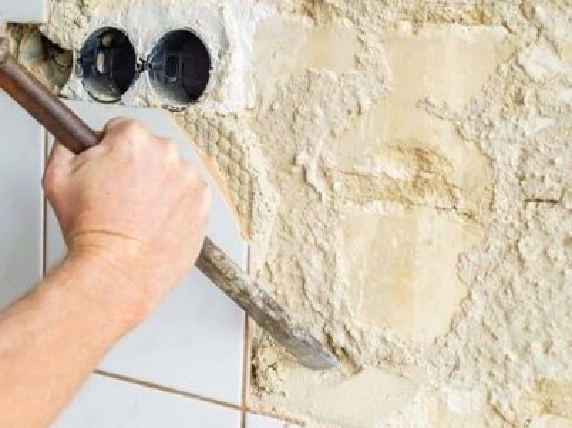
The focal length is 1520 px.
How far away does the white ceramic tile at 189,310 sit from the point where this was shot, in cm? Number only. 122.1
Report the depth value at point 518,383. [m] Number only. 1.084
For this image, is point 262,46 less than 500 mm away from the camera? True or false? false
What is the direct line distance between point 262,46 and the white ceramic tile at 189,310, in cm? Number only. 22.1
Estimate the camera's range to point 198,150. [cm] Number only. 121.4
